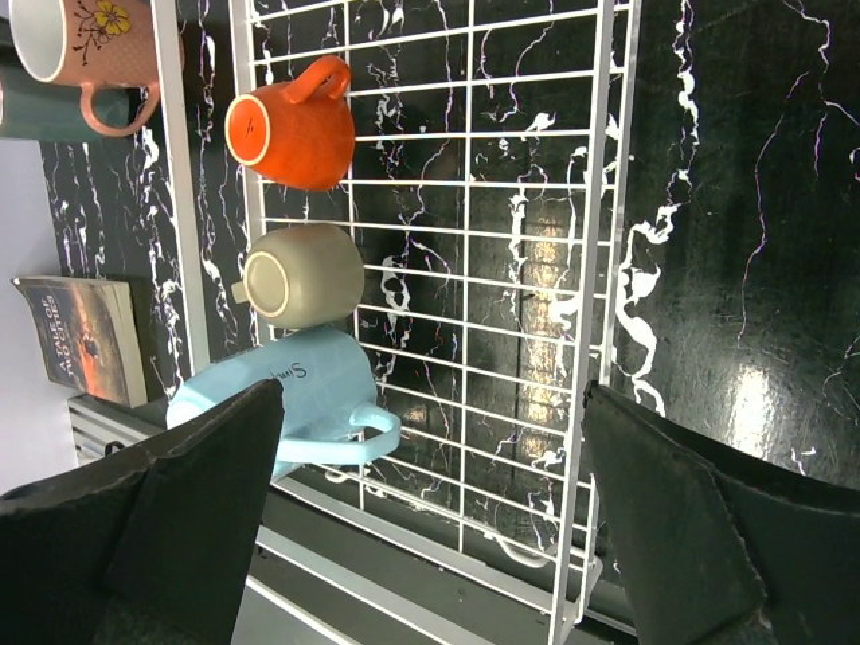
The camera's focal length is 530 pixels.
Q: Cropping in from just one edge, from which edge, top or bottom, would the light blue mug located at 320,366 survive longer than the red mug located at 290,131?
A: top
Q: Rotate this image 180 degrees: would the red mug located at 290,131 then appear higher than the light blue mug located at 320,366?
A: no
Q: From the camera's perspective, should a hand pushing the light blue mug located at 320,366 sideways away from the gripper start on its left or right side?
A: right
Q: If the gripper's lateral error is its position minus the red mug located at 290,131's, with rightward positive in the camera view, is that error positive or negative?
A: positive
